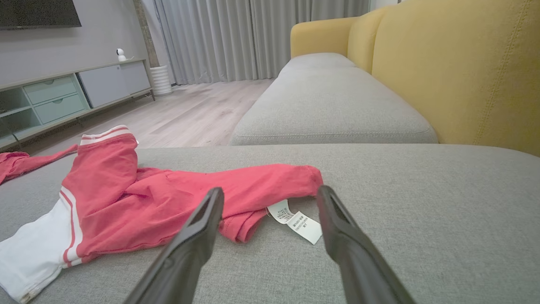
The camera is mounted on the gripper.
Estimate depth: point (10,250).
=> 9.5 inches
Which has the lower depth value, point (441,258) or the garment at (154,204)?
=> point (441,258)
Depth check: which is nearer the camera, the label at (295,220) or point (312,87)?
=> the label at (295,220)
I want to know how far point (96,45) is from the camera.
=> 101.1 inches
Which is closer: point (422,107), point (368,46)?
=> point (422,107)
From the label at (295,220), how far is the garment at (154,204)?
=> 6.3 inches
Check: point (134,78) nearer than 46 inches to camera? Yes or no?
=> no
